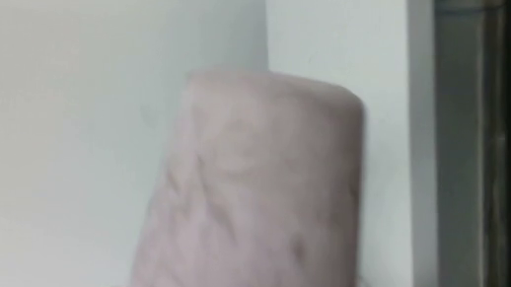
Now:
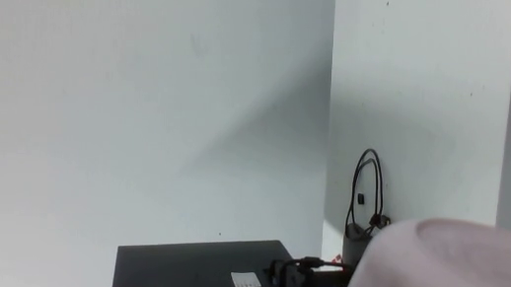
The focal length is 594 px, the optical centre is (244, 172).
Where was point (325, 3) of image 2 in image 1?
[260, 71]
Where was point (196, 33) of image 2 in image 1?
[144, 102]
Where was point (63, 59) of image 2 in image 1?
[19, 133]
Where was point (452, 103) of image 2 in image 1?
[368, 137]
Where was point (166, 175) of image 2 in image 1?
[121, 237]
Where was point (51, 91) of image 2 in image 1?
[8, 163]
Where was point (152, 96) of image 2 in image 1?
[105, 162]
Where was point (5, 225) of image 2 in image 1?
out of view
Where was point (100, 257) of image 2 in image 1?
out of view
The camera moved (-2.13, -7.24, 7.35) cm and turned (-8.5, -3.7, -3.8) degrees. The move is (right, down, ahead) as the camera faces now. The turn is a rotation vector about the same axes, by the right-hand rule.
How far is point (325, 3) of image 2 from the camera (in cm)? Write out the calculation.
Same point in image 1: (260, 71)
Lens distortion: small
Without the rotation = (260, 71) rotated by (8.5, 3.7, 3.8) degrees = (310, -21)
Shift in y = -21 - 3 = -24 px
Pixels from centre = -21 - 172 = -193 px
Depth = (focal length · move down - pixels from centre · move ahead) / shift = (594 · (-7.24) - (-193) · 7.35) / (-24) = (-4300.56 - (-1418.55)) / (-24) = -2882.01 / (-24) = 120.1 cm
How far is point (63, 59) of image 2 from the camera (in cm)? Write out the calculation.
Same point in image 1: (19, 133)
Lens distortion: small
Without the rotation = (19, 133) rotated by (8.5, 3.7, 3.8) degrees = (63, 31)
Shift in y = 31 - 59 = -28 px
Pixels from centre = 31 - 172 = -141 px
Depth = (focal length · move down - pixels from centre · move ahead) / shift = (594 · (-7.24) - (-141) · 7.35) / (-28) = (-4300.56 - (-1036.35)) / (-28) = -3264.21 / (-28) = 116.6 cm
